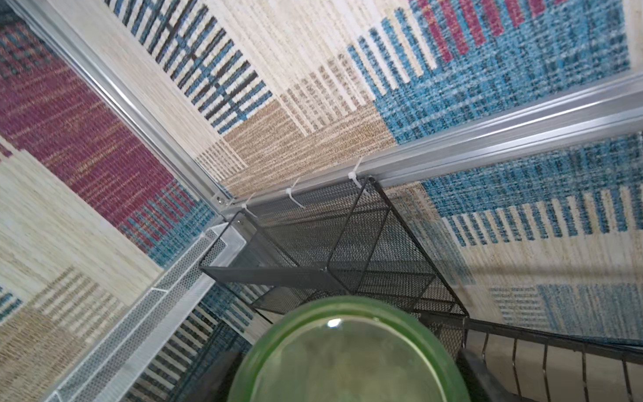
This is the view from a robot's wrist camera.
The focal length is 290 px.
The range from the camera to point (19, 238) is 46 cm.
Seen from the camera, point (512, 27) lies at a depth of 23 cm.
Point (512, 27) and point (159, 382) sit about 68 cm from each other.
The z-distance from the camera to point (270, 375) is 8 cm.
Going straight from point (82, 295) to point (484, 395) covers 60 cm.
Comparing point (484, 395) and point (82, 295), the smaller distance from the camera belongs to point (484, 395).
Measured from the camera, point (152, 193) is 58 cm away.
